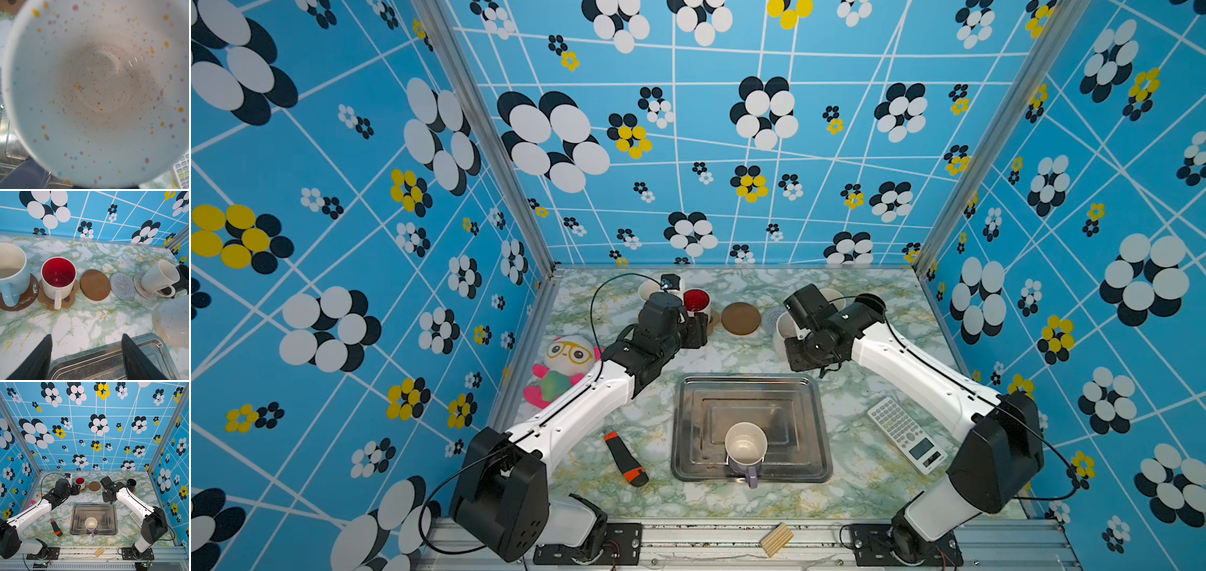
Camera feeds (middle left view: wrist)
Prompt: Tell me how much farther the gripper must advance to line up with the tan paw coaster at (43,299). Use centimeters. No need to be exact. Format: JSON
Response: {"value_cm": 19}

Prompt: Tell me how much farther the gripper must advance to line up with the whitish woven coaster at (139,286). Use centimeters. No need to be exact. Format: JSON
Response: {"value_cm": 30}

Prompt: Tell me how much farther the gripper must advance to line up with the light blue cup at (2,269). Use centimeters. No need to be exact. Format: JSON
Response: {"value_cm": 17}

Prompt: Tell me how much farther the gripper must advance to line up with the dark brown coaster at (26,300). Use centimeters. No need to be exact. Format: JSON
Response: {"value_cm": 17}

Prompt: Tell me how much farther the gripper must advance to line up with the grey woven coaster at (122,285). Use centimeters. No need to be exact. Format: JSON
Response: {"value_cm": 28}

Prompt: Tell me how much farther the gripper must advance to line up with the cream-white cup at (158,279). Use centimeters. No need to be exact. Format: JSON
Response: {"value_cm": 25}

